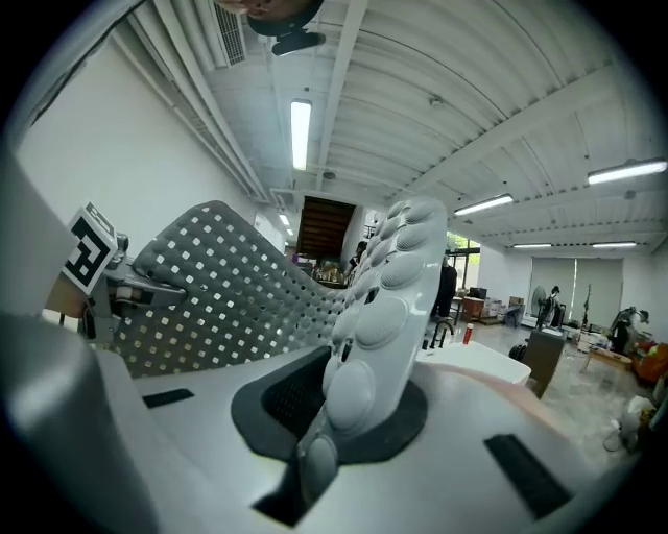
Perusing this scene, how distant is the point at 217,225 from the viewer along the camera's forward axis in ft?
0.783

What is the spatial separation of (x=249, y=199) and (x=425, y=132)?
362.8cm

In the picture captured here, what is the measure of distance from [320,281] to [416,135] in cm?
273.9

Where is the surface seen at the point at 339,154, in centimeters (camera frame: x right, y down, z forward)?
(6.5, -171.7, 209.4)

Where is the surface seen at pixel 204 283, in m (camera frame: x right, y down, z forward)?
(-0.153, 0.018, 0.153)

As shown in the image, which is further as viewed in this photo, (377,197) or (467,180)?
(377,197)

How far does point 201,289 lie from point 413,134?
7.633 feet

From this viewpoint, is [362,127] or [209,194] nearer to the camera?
[362,127]

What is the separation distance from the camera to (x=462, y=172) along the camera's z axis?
1.798m

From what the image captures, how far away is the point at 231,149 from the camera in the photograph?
1.630m

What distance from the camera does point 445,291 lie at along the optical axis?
265.4cm

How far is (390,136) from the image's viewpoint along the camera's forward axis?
155.1 centimetres

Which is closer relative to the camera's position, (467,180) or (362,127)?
(362,127)

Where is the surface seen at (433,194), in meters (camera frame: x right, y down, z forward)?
(1.961, -1.471, 2.693)

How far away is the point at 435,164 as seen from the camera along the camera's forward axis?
184.3cm

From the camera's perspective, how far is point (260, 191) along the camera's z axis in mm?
2931

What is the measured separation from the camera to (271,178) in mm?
2855

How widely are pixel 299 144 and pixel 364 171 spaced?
1.347 meters

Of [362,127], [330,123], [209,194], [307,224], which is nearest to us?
[330,123]

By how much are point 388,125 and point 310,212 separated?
279.3 centimetres

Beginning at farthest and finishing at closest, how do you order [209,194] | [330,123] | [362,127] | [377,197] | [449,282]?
[377,197]
[449,282]
[209,194]
[362,127]
[330,123]

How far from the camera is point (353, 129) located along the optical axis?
1.558 metres

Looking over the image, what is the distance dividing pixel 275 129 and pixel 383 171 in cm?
177.3
